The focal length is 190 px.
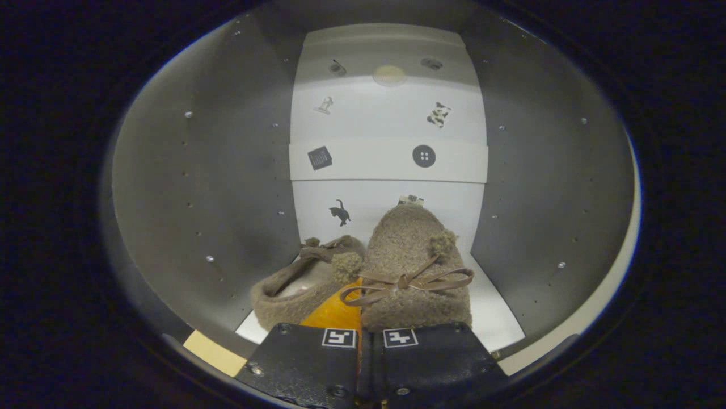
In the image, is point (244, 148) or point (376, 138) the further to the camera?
point (376, 138)

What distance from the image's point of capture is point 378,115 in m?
0.27

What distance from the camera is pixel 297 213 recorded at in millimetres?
336

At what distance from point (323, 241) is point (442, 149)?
29.0 cm

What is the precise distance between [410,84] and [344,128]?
152mm

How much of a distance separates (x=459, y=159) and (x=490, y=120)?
10.5cm

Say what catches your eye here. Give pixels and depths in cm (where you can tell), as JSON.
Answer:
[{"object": "white cabinet floor", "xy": [493, 318], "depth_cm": 16.1}, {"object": "white back wall", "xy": [385, 119], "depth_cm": 27.0}, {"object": "tan strip", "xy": [214, 353]}]

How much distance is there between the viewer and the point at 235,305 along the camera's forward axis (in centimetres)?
15.0

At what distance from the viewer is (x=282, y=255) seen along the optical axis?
281 millimetres

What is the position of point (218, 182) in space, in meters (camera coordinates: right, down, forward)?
(-0.160, -0.036, 0.147)

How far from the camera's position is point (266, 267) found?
0.23 meters

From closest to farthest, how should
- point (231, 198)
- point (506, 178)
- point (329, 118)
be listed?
point (231, 198) → point (506, 178) → point (329, 118)

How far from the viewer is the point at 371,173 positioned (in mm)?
299

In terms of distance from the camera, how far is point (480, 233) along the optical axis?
0.983ft

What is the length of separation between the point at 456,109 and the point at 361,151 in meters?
0.19

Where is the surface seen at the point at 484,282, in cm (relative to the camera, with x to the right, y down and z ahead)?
(19.1, 13.2, 24.3)

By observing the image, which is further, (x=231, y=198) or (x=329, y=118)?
(x=329, y=118)

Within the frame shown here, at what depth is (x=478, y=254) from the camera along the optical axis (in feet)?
0.98
